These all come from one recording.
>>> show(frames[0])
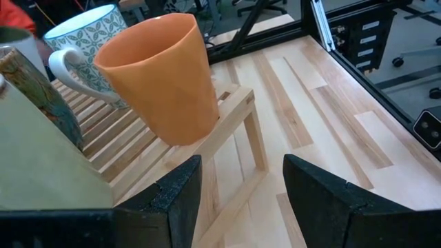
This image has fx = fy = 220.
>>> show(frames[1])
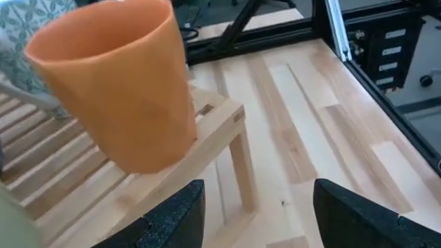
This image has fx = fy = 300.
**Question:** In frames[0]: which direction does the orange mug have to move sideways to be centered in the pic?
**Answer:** Right

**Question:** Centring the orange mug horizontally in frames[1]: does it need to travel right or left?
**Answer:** Right

